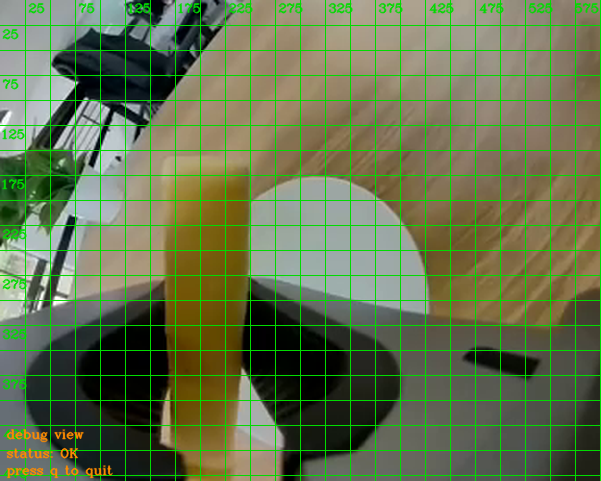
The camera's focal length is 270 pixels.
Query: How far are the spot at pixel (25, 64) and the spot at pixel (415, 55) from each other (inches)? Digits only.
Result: 269.5
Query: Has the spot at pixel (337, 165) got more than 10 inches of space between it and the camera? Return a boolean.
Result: false
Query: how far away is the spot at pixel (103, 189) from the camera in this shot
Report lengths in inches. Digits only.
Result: 15.6
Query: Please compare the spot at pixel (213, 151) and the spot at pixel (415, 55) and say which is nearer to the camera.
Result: spot at pixel (415, 55)
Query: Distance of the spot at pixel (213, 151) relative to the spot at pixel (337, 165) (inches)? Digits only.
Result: 6.6
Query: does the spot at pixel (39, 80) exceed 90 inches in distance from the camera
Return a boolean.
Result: true
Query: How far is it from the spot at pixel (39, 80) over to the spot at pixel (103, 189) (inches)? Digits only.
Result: 256.0
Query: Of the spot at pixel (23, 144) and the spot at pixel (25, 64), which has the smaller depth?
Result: spot at pixel (25, 64)
